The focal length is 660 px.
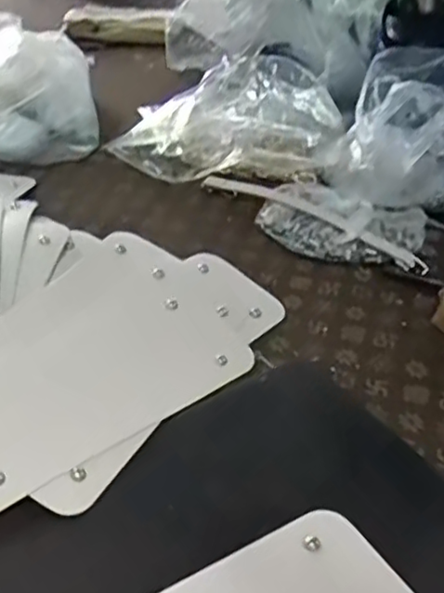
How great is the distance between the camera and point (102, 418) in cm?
54.8

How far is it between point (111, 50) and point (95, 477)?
85.9cm

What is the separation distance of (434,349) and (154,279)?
0.924 ft

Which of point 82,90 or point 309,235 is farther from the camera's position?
point 82,90

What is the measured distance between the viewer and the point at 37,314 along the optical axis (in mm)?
611

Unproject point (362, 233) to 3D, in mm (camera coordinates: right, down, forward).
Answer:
(154, -68, 743)

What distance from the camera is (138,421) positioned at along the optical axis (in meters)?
0.55

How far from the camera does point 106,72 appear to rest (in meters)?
1.11

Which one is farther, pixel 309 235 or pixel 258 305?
pixel 309 235

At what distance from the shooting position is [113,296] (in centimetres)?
64.5

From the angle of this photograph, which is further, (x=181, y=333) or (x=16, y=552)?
(x=181, y=333)

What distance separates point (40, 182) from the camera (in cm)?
87.3

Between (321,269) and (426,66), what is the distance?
0.22 metres

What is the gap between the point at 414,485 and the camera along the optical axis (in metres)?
0.49

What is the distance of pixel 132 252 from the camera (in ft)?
2.26

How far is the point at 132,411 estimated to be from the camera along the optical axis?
55.9 cm

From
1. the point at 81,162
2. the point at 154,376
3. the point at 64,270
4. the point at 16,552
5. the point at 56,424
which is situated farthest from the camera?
the point at 81,162

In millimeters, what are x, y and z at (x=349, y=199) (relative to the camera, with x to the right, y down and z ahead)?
(147, -111, 786)

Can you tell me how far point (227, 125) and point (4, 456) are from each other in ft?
1.65

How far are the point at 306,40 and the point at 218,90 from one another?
235 millimetres

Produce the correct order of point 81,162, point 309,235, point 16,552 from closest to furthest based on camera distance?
1. point 16,552
2. point 309,235
3. point 81,162

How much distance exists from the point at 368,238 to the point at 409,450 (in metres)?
0.28

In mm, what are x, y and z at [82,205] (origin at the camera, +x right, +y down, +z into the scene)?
(-176, -113, 839)
